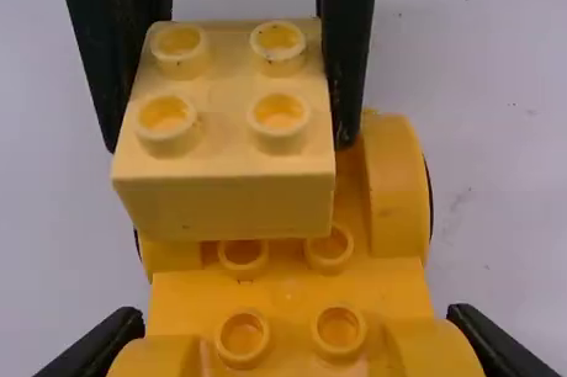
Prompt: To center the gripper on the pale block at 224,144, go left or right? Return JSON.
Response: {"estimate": "left"}

